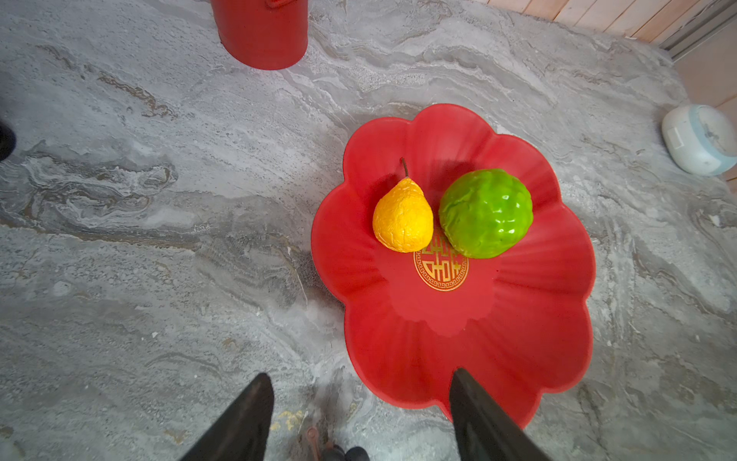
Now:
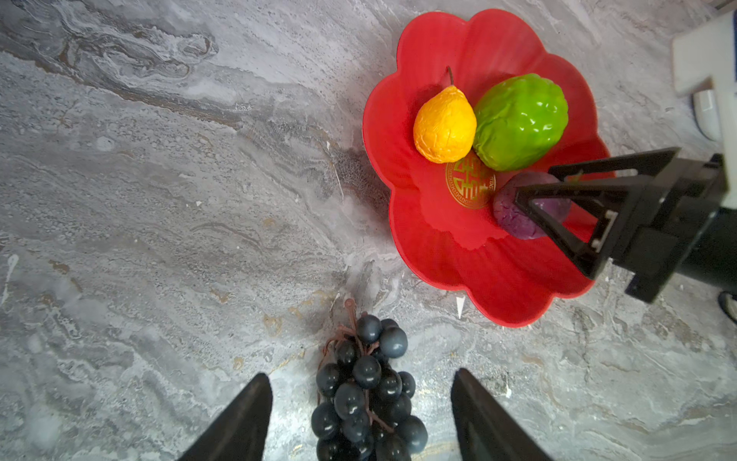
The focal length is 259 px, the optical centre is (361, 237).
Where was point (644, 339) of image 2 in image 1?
[667, 407]
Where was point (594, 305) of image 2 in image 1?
[600, 377]
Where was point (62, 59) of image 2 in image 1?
[26, 212]
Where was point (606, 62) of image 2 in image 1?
[565, 119]
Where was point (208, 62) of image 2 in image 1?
[168, 190]
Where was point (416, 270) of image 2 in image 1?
[377, 391]
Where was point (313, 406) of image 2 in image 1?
out of view
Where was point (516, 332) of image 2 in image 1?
hidden
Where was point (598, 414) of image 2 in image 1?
out of view
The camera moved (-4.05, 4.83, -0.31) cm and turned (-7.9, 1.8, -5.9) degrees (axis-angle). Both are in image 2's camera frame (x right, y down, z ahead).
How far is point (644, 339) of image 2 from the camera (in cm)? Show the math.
In image 1: (667, 407)
Lens distortion: small, but non-square pixels can throw off triangulation
Depth ~ 31.2 cm
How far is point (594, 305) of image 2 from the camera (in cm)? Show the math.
In image 1: (600, 377)
Lens distortion: small, but non-square pixels can throw off triangulation
Depth ~ 29.5 cm
